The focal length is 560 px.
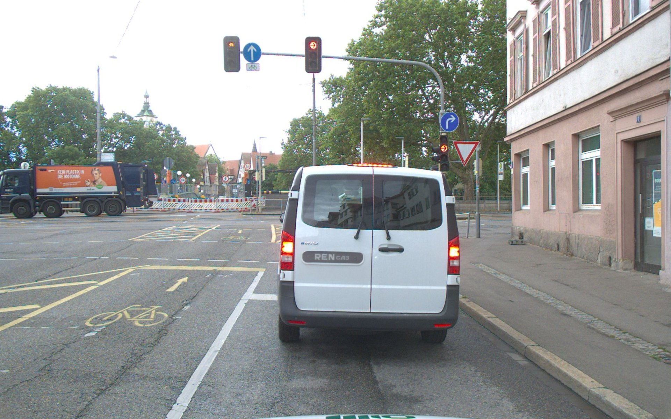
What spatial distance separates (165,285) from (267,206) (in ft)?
126

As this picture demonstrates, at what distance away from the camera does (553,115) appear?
1526 cm

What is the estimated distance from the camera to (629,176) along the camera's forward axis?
11.4m

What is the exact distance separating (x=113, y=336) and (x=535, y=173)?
13.7 metres

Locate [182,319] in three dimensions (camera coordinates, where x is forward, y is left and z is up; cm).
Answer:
(715, 200, -137)

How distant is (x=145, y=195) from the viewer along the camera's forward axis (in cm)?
3951

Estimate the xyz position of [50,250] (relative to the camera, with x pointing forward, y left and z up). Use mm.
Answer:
(15191, 7810, -1134)

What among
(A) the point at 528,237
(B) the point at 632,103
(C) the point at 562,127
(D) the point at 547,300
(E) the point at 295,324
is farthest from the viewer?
(A) the point at 528,237

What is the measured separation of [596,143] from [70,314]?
11537 millimetres

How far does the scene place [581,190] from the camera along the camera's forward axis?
14.0 metres

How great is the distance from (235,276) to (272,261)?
102 inches

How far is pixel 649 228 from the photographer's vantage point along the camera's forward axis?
1105cm

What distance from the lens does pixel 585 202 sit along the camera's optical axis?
13922 millimetres

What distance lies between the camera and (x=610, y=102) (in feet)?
39.4

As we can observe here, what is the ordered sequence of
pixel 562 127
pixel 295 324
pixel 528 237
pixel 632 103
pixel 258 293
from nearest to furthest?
pixel 295 324, pixel 258 293, pixel 632 103, pixel 562 127, pixel 528 237

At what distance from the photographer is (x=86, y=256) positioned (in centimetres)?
1344

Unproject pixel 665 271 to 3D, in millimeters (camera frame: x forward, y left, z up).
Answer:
(9858, -5672, -1090)

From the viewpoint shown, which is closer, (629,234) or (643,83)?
(643,83)

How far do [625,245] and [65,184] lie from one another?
36.1 m

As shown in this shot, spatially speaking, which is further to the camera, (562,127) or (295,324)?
(562,127)

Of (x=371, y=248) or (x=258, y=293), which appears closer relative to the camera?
(x=371, y=248)

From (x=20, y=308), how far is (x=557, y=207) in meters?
12.9

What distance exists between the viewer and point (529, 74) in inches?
684
